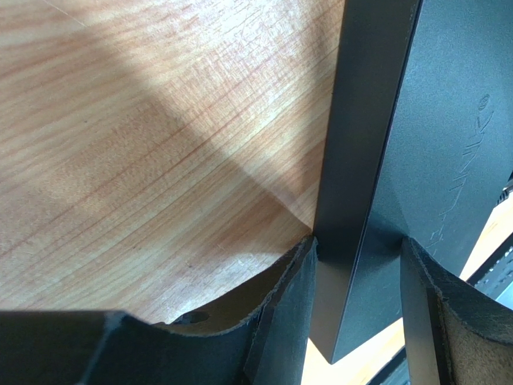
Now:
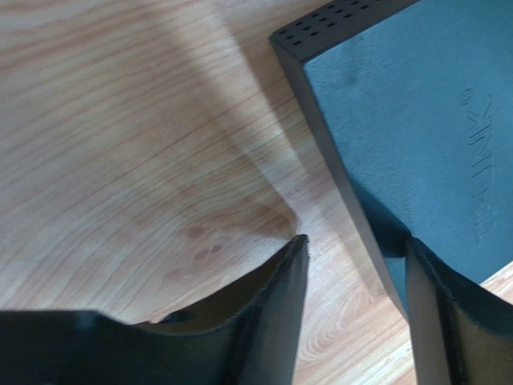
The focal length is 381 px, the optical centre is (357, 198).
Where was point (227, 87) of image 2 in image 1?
[64, 182]
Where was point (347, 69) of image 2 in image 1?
moved
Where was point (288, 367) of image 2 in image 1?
on the gripper
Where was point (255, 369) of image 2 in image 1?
on the gripper
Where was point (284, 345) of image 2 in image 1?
on the gripper
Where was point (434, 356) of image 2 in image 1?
on the gripper
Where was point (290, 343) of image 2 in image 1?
on the gripper
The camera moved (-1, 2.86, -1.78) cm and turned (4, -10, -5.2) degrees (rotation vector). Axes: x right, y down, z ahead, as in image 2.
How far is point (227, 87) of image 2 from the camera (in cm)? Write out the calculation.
Same point in image 1: (64, 182)
Lens distortion: small
Corrected for the turn = (64, 182) rotated by (-4, 10, 5.2) degrees = (160, 188)
Disparity in y = 188 - 87 = 101 px
Pixels from centre = 188 - 198 = -10 px
Depth = (focal length * move down - pixels from centre * move ahead) / disparity = (381 * 2.86 - (-10) * (-1.78)) / 101 = (1089.66 - 17.8) / 101 = 1071.86 / 101 = 10.6 cm
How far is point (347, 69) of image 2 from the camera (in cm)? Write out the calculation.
Same point in image 1: it moved, so can't triangulate
Depth by eye ~ 9.5 cm
